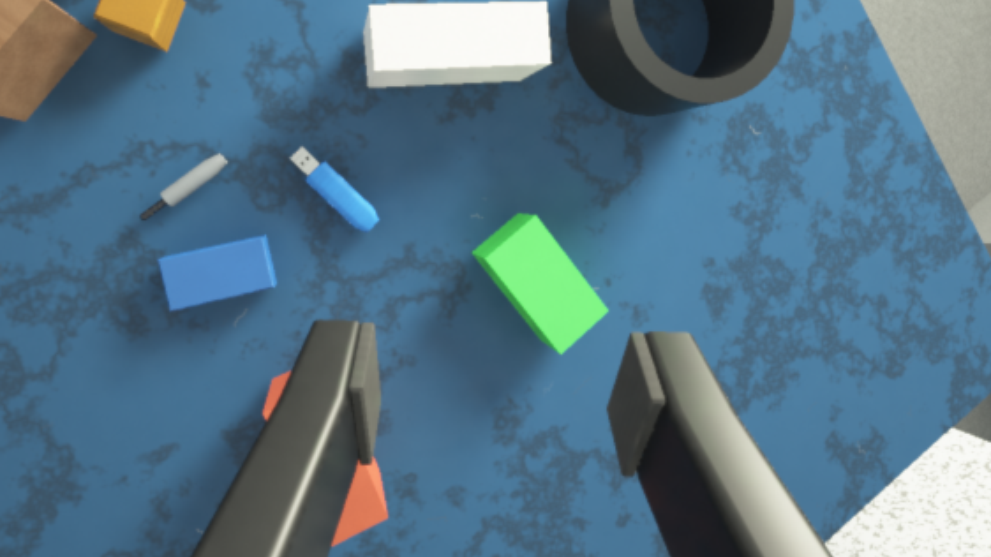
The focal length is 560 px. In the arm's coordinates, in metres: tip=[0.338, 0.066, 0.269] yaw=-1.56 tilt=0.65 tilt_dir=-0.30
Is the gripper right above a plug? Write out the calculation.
Plug: at (335, 191)
Spot straight below the gripper: (390, 255)
Gap right in the picture ≈ -0.029 m
Gap up in the picture ≈ 0.032 m
Picture right, in the arm's axes = (cos(yaw), sin(yaw)) = (cos(-1.56), sin(-1.56)) = (0.011, -1.000)
Picture up, in the arm's axes = (-sin(yaw), cos(yaw)) = (1.000, 0.011)
Move = gap right × picture right + gap up × picture up = -0.029 × (0.011, -1.000) + 0.032 × (1.000, 0.011) = (0.032, 0.029) m
Target = tip + move = (0.338, 0.066) + (0.032, 0.029) = (0.370, 0.095) m
Distance to move = √(0.032² + 0.029²) = 0.043 m
Lined up (within 0.02 m)? 0.043 ≥ 0.02, so no
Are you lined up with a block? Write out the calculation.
Block: at (540, 281)
Spot straight below the gripper: (390, 255)
Gap right in the picture ≈ 0.072 m
Gap up in the picture ≈ -0.010 m
Picture right, in the arm's axes = (cos(yaw), sin(yaw)) = (cos(-1.56), sin(-1.56)) = (0.011, -1.000)
Picture up, in the arm's axes = (-sin(yaw), cos(yaw)) = (1.000, 0.011)
Move = gap right × picture right + gap up × picture up = 0.072 × (0.011, -1.000) + (-0.010) × (1.000, 0.011) = (-0.009, -0.072) m
Target = tip + move = (0.338, 0.066) + (-0.009, -0.072) = (0.329, -0.006) m
Distance to move = √((-0.009)² + (-0.072)²) = 0.073 m
Lined up (within 0.02 m)? 0.073 ≥ 0.02, so no
